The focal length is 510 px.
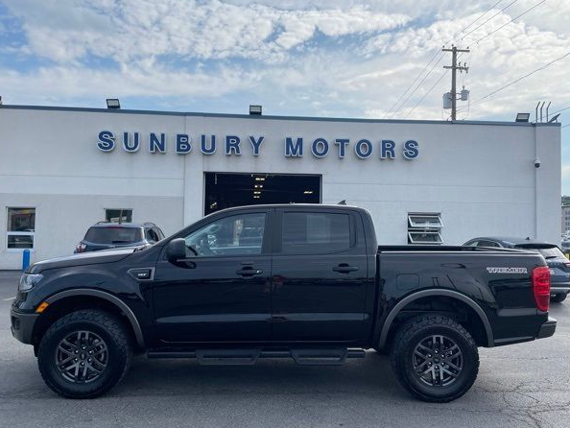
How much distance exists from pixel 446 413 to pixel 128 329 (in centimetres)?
329

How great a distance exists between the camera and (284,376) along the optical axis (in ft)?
19.5

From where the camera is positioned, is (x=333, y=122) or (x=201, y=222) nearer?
(x=201, y=222)

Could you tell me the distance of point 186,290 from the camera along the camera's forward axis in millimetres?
5140

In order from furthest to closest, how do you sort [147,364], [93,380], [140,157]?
1. [140,157]
2. [147,364]
3. [93,380]

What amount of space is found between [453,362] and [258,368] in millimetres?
2344

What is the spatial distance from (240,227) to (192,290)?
0.83 meters

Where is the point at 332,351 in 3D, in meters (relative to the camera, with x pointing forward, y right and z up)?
(5.19, 0.49, -1.41)

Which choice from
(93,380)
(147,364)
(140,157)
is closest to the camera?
(93,380)

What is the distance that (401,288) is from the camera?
17.0ft

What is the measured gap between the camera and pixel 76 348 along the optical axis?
16.7 feet

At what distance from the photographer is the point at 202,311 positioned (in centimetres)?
515

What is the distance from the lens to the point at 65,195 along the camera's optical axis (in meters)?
18.1

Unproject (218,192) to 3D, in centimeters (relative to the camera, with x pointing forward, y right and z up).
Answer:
(2767, -364, 118)

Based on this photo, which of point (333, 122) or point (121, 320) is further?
point (333, 122)

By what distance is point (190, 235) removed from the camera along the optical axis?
5.36m

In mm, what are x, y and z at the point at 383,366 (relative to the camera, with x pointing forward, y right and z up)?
(6439, 1254, -1939)

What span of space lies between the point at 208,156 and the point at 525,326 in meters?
14.7

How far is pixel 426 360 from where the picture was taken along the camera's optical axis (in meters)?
5.13

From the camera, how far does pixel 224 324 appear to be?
514 centimetres

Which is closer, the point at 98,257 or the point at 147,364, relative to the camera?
the point at 98,257

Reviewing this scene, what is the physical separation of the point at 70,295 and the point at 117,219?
45.9 ft

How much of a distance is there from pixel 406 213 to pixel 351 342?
554 inches
